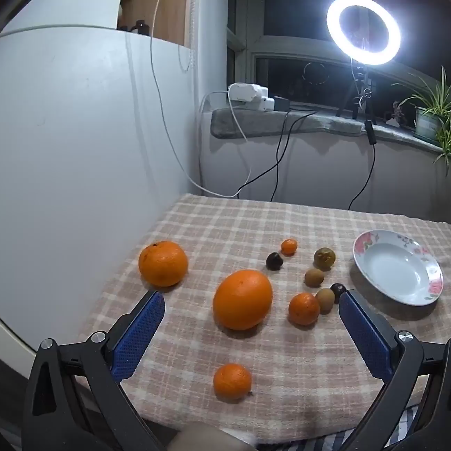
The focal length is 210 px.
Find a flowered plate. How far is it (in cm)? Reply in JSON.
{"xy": [397, 265], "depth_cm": 31.0}
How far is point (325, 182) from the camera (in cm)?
60.1
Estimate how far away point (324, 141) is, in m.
0.53
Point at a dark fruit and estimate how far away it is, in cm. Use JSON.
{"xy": [274, 262], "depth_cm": 31.6}
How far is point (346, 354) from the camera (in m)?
0.20
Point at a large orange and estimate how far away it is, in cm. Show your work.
Pixel: (243, 296)
Edge pixels: (216, 290), (269, 308)
Size in the image = √((269 - 216)² + (308 - 290)²) = 56 px
Physical size ≈ 6.2 cm
Depth = focal length × physical size / size in the image = 210 × 6.2 / 56 = 23.2 cm
